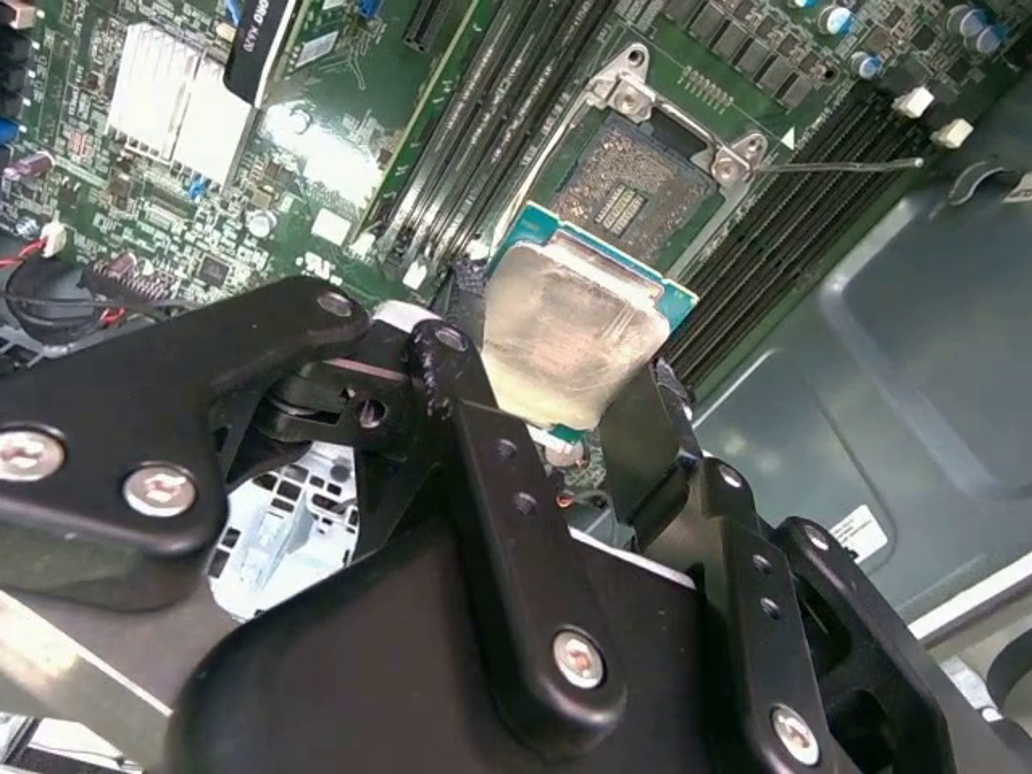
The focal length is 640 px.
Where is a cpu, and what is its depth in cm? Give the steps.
Position in the image: (573, 323)
Edges: (486, 285), (634, 371)
Apparent size = sqrt((634 - 486)**2 + (371 - 285)**2) = 171 px
Actual size ~ 4.0 cm
Distance from the camera = focal length * actual size / apparent size = 640 * 4.0 / 171 = 15.0 cm
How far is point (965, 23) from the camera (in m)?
0.207
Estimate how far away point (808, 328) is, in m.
0.265
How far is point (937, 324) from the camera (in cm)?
21.3
